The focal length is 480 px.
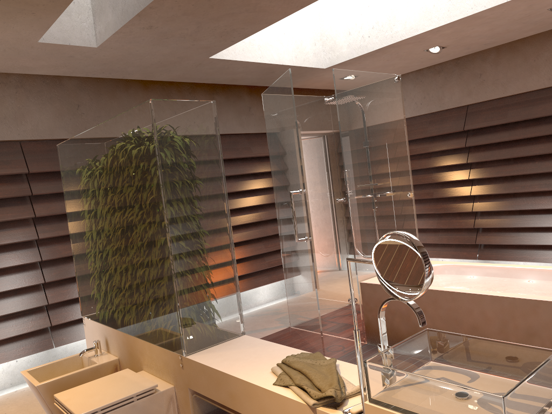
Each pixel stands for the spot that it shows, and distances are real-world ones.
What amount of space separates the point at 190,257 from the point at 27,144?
2711 millimetres

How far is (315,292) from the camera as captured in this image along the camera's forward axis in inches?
145

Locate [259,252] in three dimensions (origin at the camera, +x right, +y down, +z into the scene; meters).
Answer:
(-0.19, 0.53, 5.60)

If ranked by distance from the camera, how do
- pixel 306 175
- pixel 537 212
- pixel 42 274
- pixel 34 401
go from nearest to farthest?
1. pixel 34 401
2. pixel 42 274
3. pixel 306 175
4. pixel 537 212

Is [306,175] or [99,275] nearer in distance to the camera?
[99,275]

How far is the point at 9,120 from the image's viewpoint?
159 inches

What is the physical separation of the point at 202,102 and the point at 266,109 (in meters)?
2.05

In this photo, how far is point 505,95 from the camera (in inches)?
204

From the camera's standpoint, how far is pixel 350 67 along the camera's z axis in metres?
5.10

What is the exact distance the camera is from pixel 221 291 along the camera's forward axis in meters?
2.37

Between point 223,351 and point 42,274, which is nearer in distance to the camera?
point 223,351

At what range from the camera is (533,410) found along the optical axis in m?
1.19

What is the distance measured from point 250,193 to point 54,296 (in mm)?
2400

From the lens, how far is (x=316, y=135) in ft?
15.9

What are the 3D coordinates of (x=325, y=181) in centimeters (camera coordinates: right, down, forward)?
(51, -26, 491)

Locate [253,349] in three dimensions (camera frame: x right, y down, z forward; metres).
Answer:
(-0.11, 0.66, 2.23)

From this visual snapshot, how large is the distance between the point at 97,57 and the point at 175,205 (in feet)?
6.83

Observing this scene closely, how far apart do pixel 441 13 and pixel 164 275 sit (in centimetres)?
320

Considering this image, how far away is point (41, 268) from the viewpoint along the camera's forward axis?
13.6 feet

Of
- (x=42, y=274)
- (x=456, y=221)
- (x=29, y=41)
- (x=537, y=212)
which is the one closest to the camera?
(x=29, y=41)

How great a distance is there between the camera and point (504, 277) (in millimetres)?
3719

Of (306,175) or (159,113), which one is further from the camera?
(306,175)

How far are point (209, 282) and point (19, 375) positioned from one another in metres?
2.78
